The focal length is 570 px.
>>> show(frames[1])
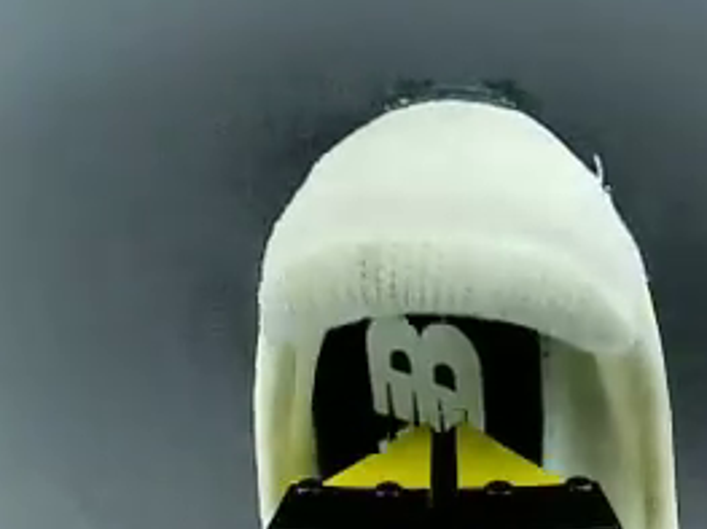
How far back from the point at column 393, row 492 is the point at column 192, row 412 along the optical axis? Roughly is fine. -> It's 4 inches farther away.
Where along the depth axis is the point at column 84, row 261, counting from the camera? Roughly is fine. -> 8 inches from the camera.
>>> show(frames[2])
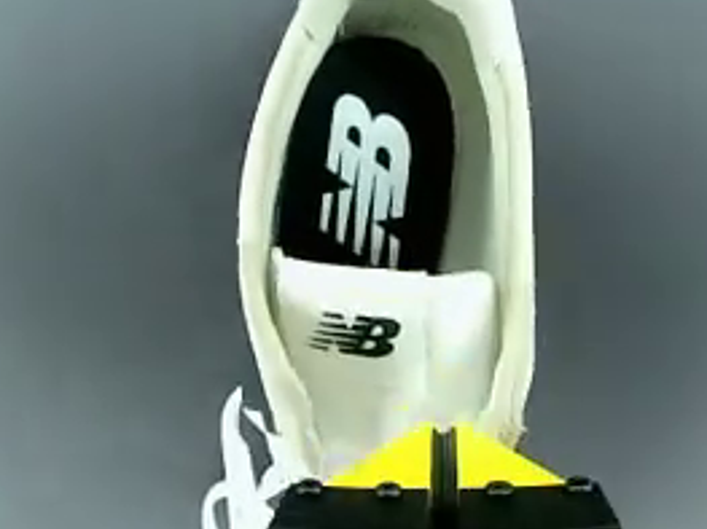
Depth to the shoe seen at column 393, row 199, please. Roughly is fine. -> Close to 7 inches.
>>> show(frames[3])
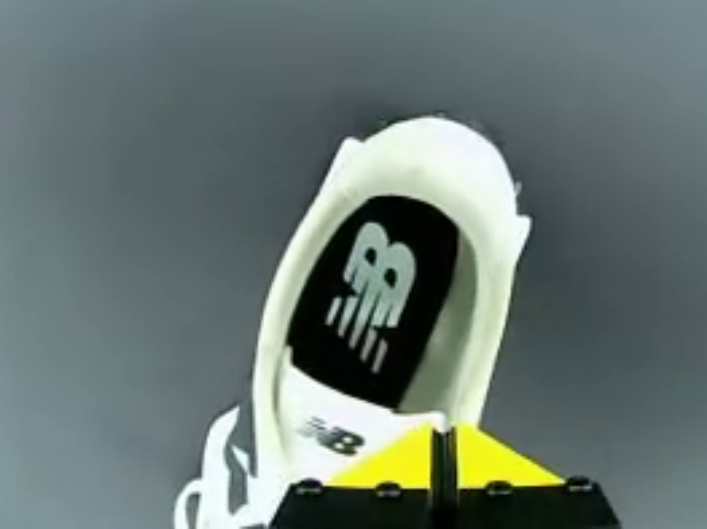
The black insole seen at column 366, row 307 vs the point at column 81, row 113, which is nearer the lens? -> It's the black insole seen at column 366, row 307.
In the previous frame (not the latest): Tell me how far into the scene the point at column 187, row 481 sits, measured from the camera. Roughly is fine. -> Its depth is about 10 inches.
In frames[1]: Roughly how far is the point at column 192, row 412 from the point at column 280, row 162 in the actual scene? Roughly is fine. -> Somewhere around 4 inches.
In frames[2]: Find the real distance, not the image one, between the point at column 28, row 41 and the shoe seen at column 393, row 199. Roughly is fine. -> Estimated: 8 inches.
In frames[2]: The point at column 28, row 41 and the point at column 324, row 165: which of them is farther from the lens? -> It's the point at column 28, row 41.
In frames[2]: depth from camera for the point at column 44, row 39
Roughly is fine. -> About 9 inches from the camera.
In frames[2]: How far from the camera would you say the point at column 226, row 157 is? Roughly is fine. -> It's about 9 inches away.
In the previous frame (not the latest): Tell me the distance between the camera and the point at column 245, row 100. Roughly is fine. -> 9 inches or so.
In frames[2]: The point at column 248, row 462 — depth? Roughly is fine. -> Approximately 9 inches.
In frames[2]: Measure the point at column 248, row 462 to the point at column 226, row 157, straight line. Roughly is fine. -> About 5 inches apart.
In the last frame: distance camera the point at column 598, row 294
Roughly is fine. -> About 10 inches from the camera.
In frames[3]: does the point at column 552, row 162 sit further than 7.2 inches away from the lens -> yes
